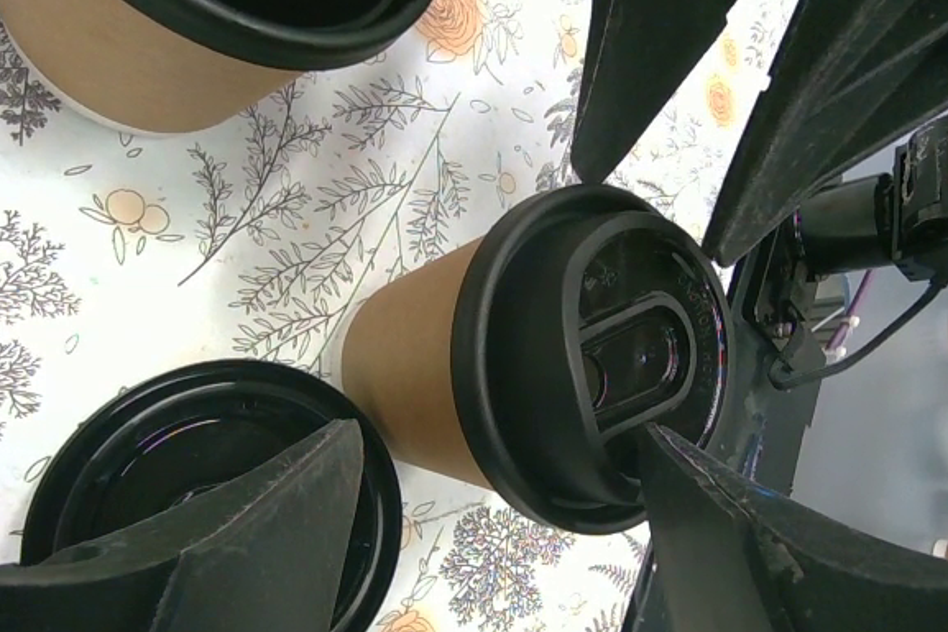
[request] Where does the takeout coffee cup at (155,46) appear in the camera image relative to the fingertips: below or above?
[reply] above
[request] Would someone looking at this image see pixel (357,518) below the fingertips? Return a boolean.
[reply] true
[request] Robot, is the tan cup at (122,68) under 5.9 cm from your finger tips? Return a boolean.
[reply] false
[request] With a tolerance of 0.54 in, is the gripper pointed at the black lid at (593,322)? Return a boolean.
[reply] false
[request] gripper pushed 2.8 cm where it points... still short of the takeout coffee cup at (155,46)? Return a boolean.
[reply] true
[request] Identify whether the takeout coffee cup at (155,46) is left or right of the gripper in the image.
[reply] left
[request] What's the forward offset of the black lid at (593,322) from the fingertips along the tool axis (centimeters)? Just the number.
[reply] 2.1
